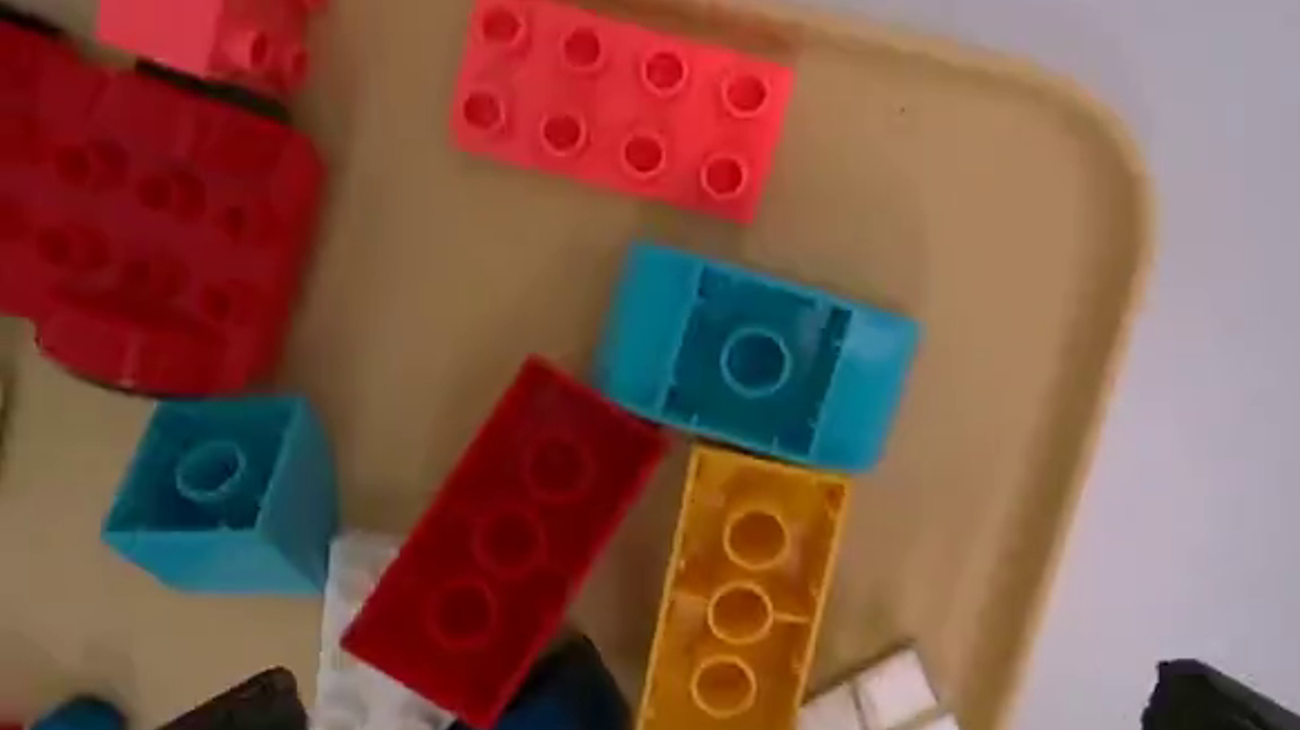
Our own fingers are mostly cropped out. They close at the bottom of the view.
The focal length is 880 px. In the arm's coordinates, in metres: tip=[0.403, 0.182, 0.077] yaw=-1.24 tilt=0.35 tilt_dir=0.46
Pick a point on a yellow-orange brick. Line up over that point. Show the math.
Yellow-orange brick: at (744, 608)
Going straight down, the gripper lands at: (749, 527)
Gap right in the image ≈ -0.001 m
Gap up in the image ≈ -0.018 m
Image right, in the arm's axes = (cos(yaw), sin(yaw)) = (cos(-1.24), sin(-1.24)) = (0.325, -0.946)
Image up, in the arm's axes = (-sin(yaw), cos(yaw)) = (0.946, 0.325)
Move = gap right * image right + gap up * image up = -0.001 * (0.325, -0.946) + (-0.018) * (0.946, 0.325) = (-0.017, -0.005) m
New position = tip + move = (0.403, 0.182) + (-0.017, -0.005) = (0.386, 0.177) m
Distance to move = sqrt((-0.017)^2 + (-0.005)^2) = 0.018 m
Lined up before the move (within 0.02 m)? 0.018 < 0.02, so yes
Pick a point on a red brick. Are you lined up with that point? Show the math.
Red brick: at (624, 103)
Going straight down, the gripper lands at: (749, 527)
Gap right in the image ≈ -0.025 m
Gap up in the image ≈ 0.085 m
Image right, in the arm's axes = (cos(yaw), sin(yaw)) = (cos(-1.24), sin(-1.24)) = (0.325, -0.946)
Image up, in the arm's axes = (-sin(yaw), cos(yaw)) = (0.946, 0.325)
Move = gap right * image right + gap up * image up = -0.025 * (0.325, -0.946) + 0.085 * (0.946, 0.325) = (0.072, 0.051) m
New position = tip + move = (0.403, 0.182) + (0.072, 0.051) = (0.475, 0.233) m
Distance to move = sqrt(0.072^2 + 0.051^2) = 0.088 m
Lined up (within 0.02 m)? 0.088 >= 0.02, so no
